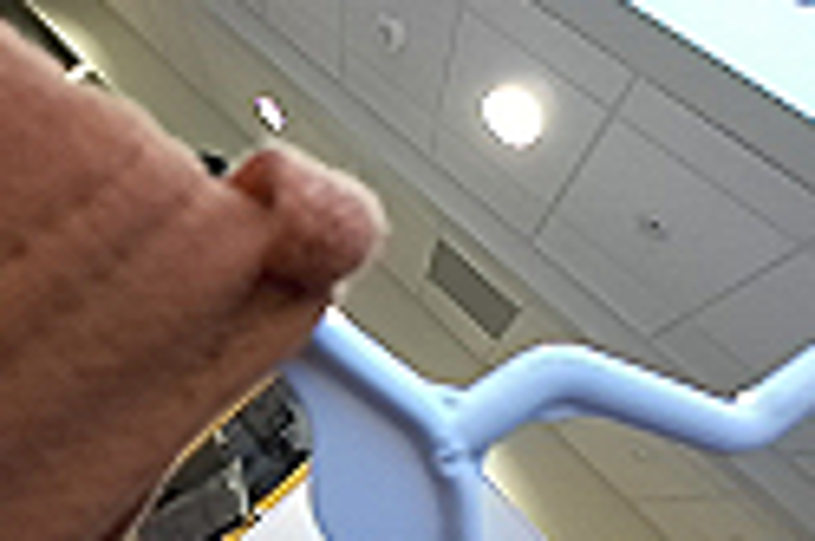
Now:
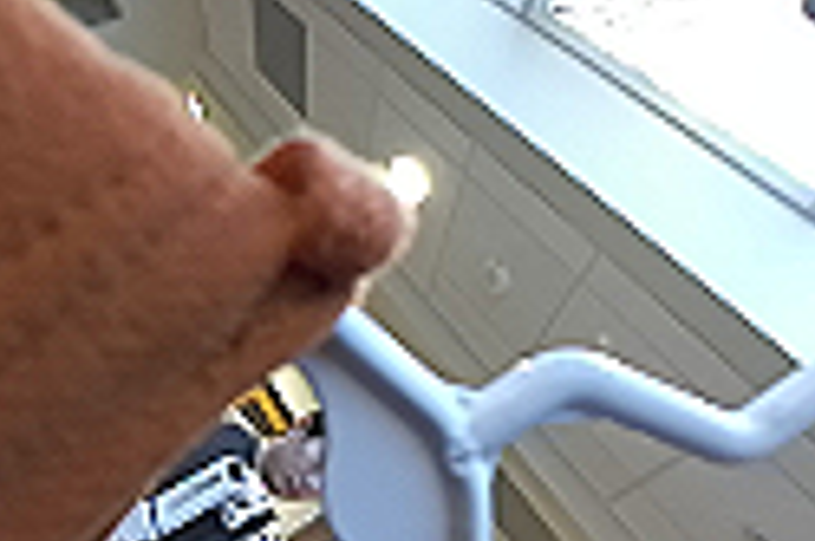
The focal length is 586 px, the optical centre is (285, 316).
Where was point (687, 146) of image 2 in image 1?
out of view
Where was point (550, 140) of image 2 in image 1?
out of view
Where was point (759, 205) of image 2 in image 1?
out of view
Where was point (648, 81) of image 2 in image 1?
out of view
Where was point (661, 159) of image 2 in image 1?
out of view
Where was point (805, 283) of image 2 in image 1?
out of view
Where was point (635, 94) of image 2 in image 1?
out of view
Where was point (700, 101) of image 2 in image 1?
out of view
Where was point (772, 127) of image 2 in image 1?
out of view
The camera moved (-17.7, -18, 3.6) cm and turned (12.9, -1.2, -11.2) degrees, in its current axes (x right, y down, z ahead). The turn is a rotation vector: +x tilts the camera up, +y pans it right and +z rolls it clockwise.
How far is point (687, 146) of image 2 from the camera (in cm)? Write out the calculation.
In image 1: out of view, so can't triangulate
Depth by eye ≈ 171.2 cm
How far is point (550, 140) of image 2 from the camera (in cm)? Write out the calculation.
In image 1: out of view, so can't triangulate
Depth by eye ≈ 176.7 cm
